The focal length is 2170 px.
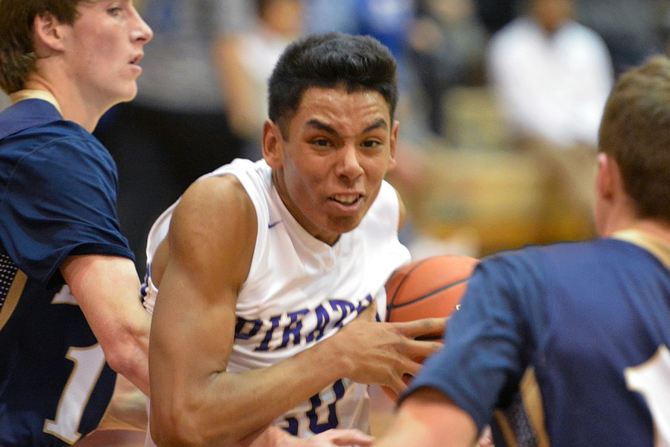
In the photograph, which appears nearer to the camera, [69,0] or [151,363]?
[151,363]

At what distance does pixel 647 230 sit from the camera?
401cm

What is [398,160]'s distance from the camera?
16.8 metres

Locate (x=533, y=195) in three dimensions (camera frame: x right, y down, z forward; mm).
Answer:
(1832, -261, 20001)

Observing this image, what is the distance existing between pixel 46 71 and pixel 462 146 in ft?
50.0

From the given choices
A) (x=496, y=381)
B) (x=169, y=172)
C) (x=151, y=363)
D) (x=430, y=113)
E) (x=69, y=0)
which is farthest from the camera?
(x=430, y=113)

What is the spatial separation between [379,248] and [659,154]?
6.51ft

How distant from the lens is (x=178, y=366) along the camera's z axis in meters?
4.65

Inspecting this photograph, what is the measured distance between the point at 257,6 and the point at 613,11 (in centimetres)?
628

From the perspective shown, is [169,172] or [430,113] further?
[430,113]

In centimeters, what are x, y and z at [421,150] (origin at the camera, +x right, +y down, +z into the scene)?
(73, -62, 1841)

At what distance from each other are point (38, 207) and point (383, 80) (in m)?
0.89

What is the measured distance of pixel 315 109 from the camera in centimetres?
508

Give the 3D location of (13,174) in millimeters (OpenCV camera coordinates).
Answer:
(-750, -113, 5044)

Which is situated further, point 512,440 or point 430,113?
point 430,113

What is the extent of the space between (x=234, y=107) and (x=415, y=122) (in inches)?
201

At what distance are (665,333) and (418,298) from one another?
175cm

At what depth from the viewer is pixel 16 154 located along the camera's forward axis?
5.06 meters

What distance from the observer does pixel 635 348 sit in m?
3.73

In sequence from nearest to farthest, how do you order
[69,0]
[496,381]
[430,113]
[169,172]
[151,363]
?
1. [496,381]
2. [151,363]
3. [69,0]
4. [169,172]
5. [430,113]

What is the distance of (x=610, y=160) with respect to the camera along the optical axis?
4.07 m

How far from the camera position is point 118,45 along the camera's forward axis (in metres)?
5.75

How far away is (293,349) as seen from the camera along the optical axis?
533 cm
